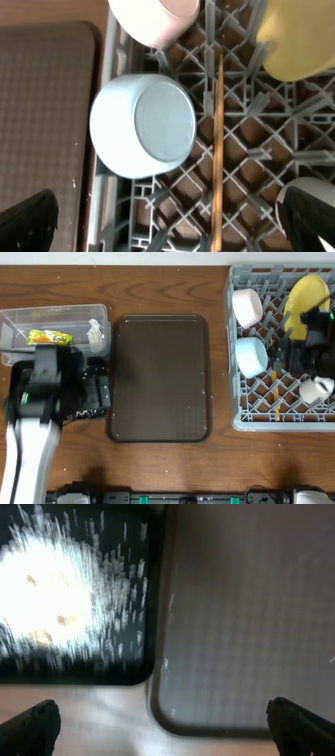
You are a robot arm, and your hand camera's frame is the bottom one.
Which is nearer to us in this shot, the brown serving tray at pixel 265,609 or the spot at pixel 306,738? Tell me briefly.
The spot at pixel 306,738 is in front.

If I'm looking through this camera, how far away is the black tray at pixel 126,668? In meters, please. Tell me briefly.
The black tray at pixel 126,668 sits about 0.256 m away.

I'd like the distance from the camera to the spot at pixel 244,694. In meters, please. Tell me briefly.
0.281 m, roughly.

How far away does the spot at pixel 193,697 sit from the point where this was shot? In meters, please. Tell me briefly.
It's 0.272 m away.

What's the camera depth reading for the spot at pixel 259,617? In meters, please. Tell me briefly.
About 0.277 m.

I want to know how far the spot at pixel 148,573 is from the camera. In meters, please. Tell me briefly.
Close to 0.253 m.

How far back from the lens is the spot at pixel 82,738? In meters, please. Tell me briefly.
Close to 0.259 m.

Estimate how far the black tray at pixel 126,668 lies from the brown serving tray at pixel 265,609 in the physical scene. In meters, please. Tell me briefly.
0.180 m or so.

